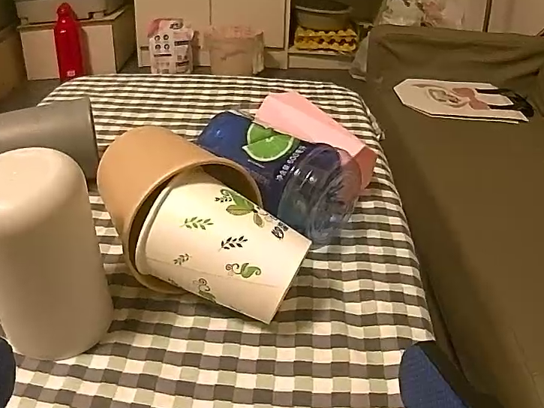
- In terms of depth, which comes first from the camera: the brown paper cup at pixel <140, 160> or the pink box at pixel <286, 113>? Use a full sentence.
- Between the pink box at pixel <286, 113> and the brown paper cup at pixel <140, 160>, the nearer to the camera turns out to be the brown paper cup.
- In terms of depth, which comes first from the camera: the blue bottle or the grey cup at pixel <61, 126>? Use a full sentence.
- Between the grey cup at pixel <61, 126> and the blue bottle, the nearer to the camera turns out to be the blue bottle.
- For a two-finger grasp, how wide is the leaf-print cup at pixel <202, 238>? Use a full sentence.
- The estimated width of the leaf-print cup at pixel <202, 238> is 8.2 centimeters.
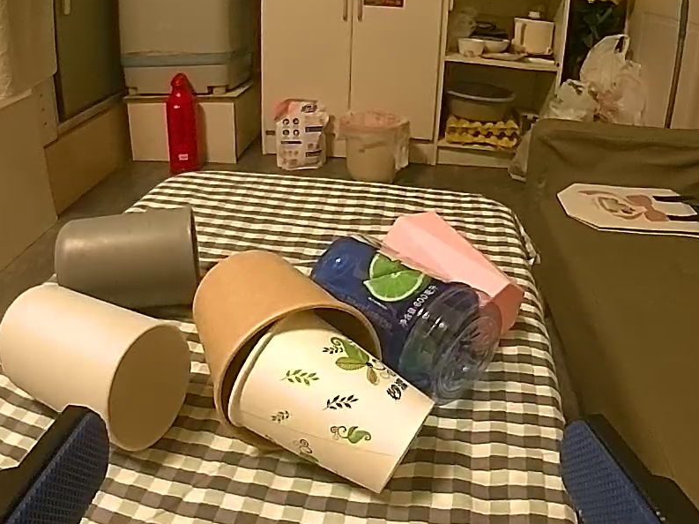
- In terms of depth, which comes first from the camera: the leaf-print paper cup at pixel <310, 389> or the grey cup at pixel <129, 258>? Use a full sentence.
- Between the grey cup at pixel <129, 258> and the leaf-print paper cup at pixel <310, 389>, the nearer to the camera turns out to be the leaf-print paper cup.
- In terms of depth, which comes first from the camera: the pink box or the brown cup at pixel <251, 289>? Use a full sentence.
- Between the brown cup at pixel <251, 289> and the pink box, the nearer to the camera turns out to be the brown cup.
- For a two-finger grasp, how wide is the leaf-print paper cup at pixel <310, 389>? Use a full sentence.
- The estimated width of the leaf-print paper cup at pixel <310, 389> is 5.8 centimeters.
